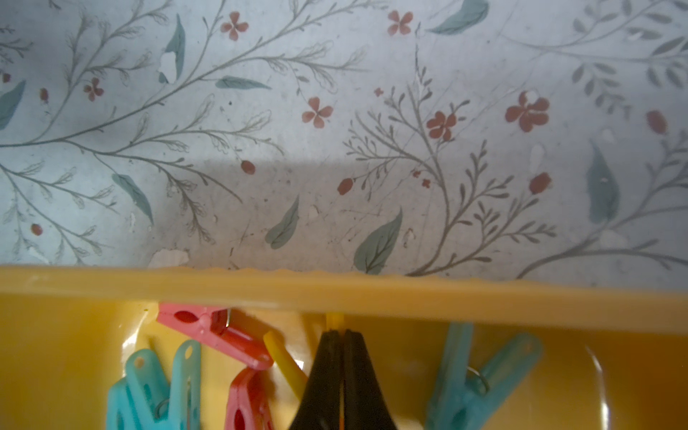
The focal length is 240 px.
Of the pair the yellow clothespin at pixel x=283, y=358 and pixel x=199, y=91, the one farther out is pixel x=199, y=91.
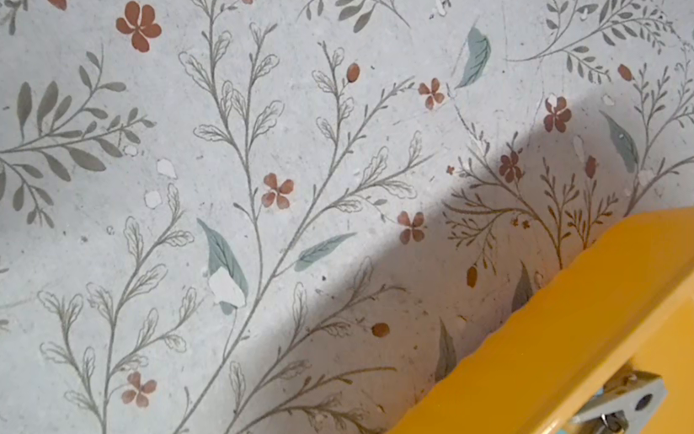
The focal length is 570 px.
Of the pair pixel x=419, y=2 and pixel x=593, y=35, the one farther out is pixel x=593, y=35.
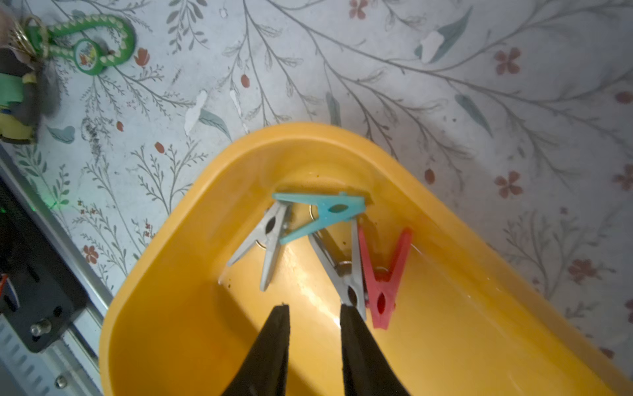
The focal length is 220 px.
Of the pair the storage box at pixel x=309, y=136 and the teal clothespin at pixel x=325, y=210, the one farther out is the teal clothespin.
